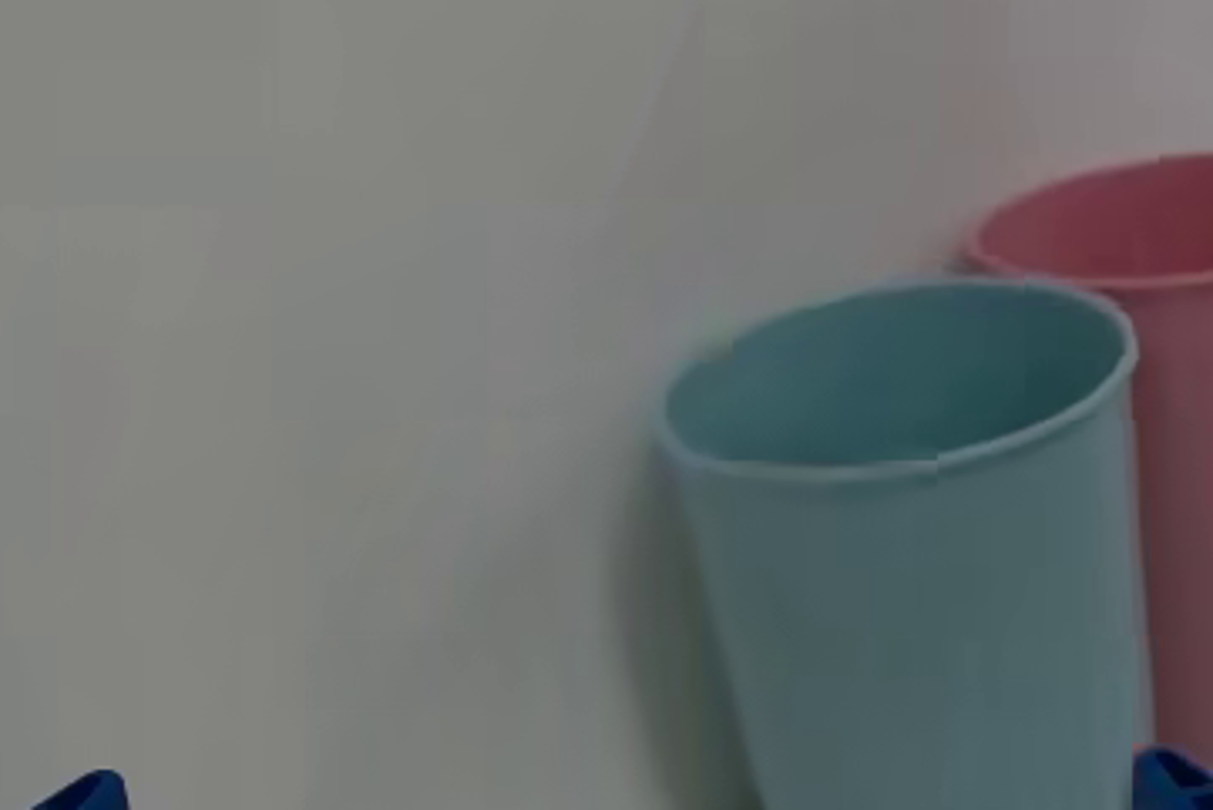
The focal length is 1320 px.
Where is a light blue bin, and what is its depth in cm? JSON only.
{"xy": [925, 573], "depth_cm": 40.3}
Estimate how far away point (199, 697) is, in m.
0.44
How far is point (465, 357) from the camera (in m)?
0.47
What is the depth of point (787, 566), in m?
0.42
